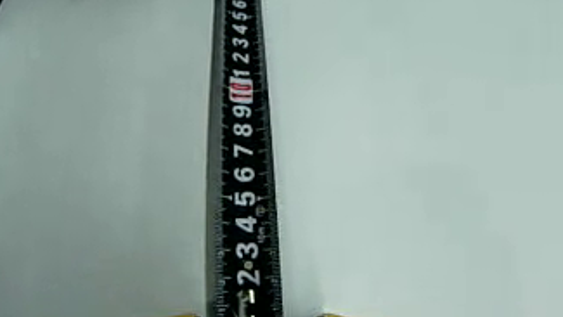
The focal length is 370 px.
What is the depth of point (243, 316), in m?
0.112
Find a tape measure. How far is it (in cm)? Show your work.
Location: (241, 146)
Edges: (210, 140), (271, 138)
Apparent span = sqrt((271 - 210)**2 + (140 - 138)**2) = 61 px
Real span ~ 2.5 cm
Distance = focal length * real span / apparent span = 370 * 2.5 / 61 = 15.2 cm
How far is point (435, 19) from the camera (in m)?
0.202
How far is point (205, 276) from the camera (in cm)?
13.1
